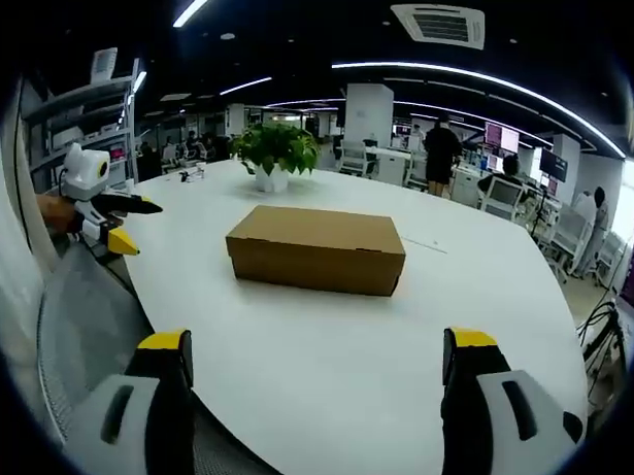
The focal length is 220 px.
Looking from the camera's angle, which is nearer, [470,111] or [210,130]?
[470,111]

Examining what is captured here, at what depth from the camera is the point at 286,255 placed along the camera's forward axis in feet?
1.15

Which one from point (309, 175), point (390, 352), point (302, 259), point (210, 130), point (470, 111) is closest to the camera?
point (390, 352)

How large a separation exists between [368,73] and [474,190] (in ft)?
12.82

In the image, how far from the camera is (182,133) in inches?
200.88

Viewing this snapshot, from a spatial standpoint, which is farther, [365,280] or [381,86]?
[381,86]

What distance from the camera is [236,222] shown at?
617mm

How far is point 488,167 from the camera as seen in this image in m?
2.39

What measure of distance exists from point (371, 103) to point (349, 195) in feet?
17.74

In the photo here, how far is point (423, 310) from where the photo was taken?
327 millimetres

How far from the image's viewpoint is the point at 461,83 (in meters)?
3.09

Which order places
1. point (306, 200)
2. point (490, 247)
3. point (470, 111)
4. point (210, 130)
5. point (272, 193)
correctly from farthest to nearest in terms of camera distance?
point (210, 130), point (470, 111), point (272, 193), point (306, 200), point (490, 247)

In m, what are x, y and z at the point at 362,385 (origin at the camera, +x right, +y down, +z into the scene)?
(0.055, 0.179, 0.214)

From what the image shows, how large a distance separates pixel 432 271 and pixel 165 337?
0.48m

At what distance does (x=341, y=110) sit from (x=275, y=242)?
6.18 meters

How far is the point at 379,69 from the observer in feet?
12.30

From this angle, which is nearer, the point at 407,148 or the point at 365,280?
the point at 365,280

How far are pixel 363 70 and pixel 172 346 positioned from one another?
18.694ft

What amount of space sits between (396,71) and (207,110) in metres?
5.42

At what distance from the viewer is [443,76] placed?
312.7 cm

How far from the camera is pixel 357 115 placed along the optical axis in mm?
5150

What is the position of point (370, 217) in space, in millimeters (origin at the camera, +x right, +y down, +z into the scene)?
(111, -41, 439)

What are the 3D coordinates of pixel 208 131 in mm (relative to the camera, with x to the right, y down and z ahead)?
(-3322, -3267, 5504)
